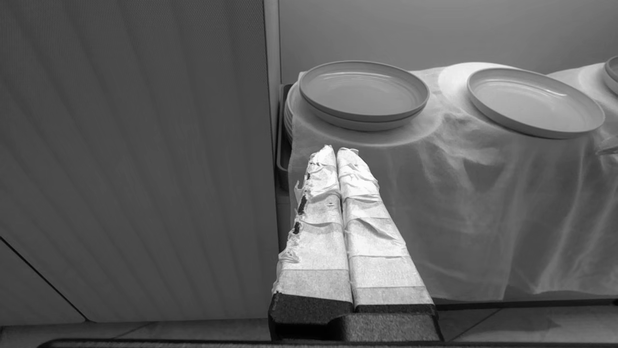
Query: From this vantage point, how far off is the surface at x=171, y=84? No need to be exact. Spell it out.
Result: twelve inches
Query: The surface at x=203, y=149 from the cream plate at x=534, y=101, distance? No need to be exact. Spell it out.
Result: twenty-one inches
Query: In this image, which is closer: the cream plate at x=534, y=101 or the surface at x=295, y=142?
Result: the surface at x=295, y=142
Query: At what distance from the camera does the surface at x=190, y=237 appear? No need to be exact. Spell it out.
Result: eighteen inches
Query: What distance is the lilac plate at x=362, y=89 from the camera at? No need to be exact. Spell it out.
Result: twenty inches
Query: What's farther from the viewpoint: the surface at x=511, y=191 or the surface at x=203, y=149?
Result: the surface at x=511, y=191
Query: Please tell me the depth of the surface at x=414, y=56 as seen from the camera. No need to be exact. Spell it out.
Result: twenty-seven inches
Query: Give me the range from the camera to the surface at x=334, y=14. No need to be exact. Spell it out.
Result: twenty-four inches
